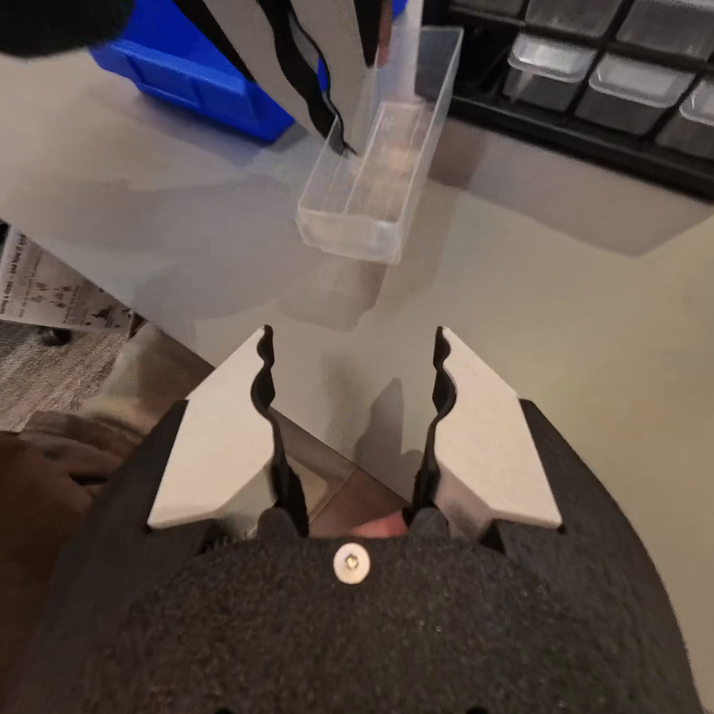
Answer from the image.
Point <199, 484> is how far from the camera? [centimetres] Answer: 7 centimetres
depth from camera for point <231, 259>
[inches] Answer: 9 inches
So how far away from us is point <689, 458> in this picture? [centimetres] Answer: 17 centimetres
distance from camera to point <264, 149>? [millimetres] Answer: 280 millimetres
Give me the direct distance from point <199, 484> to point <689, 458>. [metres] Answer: 0.24 metres
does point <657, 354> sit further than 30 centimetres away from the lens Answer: Nope
